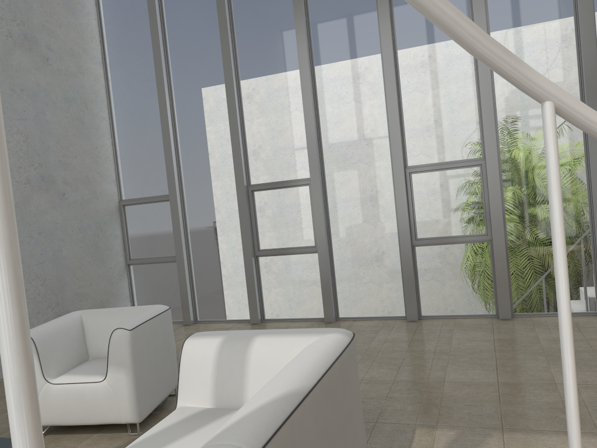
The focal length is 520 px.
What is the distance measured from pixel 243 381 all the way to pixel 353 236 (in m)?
3.30

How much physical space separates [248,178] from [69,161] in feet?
6.69

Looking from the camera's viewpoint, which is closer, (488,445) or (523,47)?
(488,445)

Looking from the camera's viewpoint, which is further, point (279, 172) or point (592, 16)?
point (279, 172)

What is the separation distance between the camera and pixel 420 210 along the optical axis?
17.9 feet

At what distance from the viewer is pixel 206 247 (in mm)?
6334

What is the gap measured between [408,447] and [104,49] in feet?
19.6

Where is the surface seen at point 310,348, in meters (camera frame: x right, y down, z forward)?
(0.05, 0.56, 2.33)

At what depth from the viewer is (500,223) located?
5.09 meters

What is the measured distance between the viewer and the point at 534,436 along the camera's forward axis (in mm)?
2766

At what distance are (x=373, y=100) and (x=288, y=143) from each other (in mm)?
1069

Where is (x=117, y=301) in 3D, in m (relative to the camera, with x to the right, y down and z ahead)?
(-2.27, 0.98, 6.48)

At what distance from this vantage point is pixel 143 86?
21.2 ft

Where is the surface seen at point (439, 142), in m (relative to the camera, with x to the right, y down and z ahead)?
(1.45, -0.84, 5.34)

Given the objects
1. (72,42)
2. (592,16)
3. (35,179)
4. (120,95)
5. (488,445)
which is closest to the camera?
(488,445)

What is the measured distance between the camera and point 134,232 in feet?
21.9

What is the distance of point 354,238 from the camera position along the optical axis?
5710mm

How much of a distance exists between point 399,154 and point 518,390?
107 inches

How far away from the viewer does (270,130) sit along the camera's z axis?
5.94 metres

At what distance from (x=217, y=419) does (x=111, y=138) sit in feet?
16.6

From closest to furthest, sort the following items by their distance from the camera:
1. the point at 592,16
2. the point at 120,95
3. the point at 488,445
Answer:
the point at 488,445 < the point at 592,16 < the point at 120,95

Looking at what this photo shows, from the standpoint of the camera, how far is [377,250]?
5.63m

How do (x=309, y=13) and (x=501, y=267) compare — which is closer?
(x=501, y=267)
